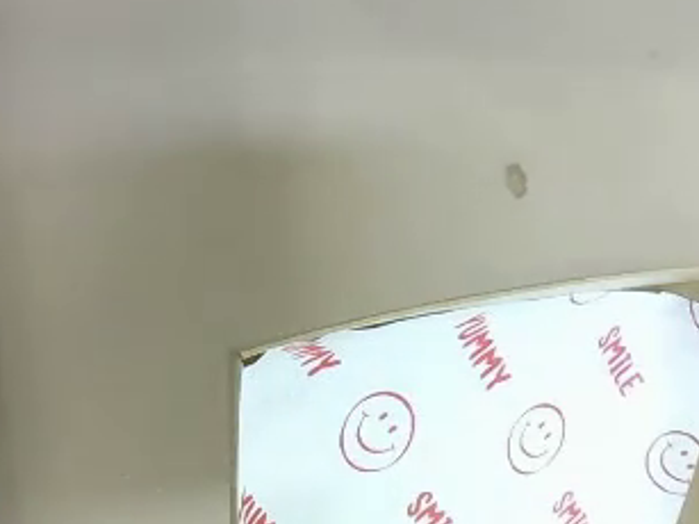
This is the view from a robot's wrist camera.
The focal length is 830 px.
From the camera, the surface at <303, 55> is more distant than the surface at <335, 363> by 0.190 meters.
In the depth comparison of the surface at <556, 210> and the surface at <121, 208>, the closer one is the surface at <121, 208>.
The depth of the surface at <613, 263> is 0.402 meters.
